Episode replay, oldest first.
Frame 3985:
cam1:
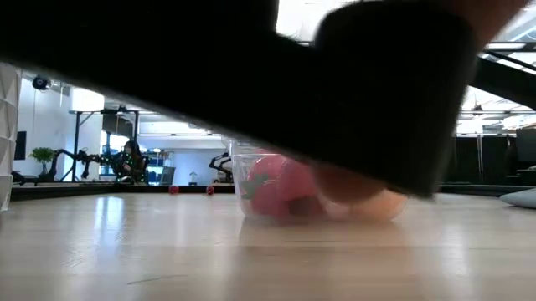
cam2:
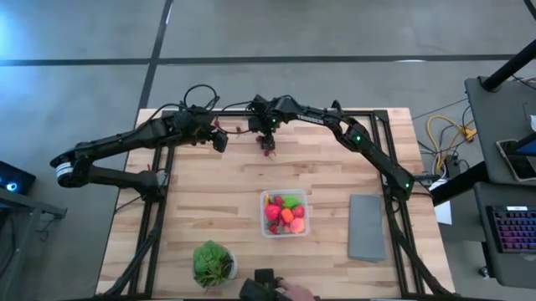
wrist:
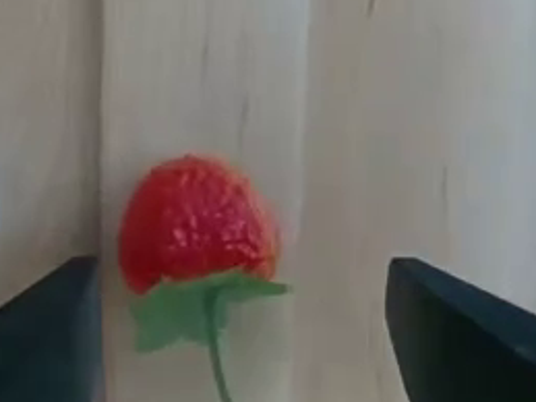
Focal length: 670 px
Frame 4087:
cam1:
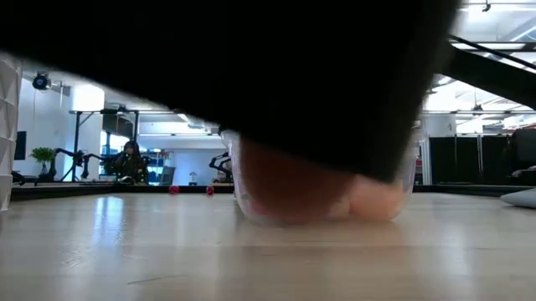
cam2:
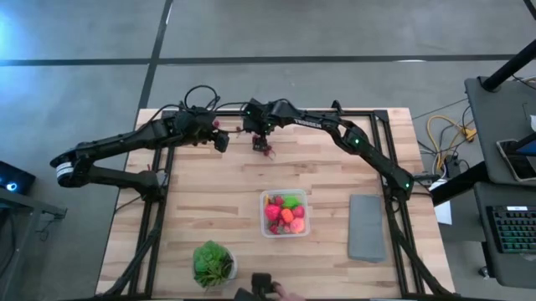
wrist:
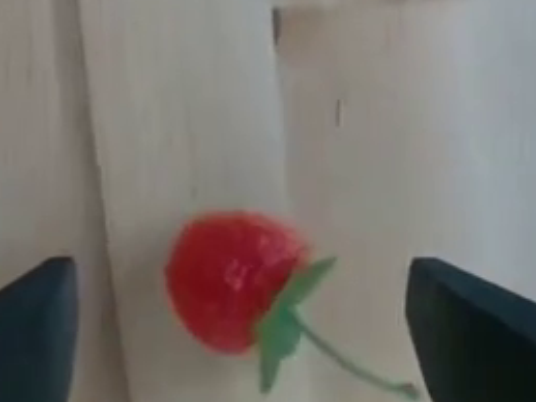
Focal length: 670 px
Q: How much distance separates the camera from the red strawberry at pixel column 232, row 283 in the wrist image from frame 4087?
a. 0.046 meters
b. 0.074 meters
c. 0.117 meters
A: c
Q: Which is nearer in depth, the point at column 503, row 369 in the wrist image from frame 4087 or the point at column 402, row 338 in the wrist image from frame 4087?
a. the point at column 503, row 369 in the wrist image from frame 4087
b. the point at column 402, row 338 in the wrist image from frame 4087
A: a
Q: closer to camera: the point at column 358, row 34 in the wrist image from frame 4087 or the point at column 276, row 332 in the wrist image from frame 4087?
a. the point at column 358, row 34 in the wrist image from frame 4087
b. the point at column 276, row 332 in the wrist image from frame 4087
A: b
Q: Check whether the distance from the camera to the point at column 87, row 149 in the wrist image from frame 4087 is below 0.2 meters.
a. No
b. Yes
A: b
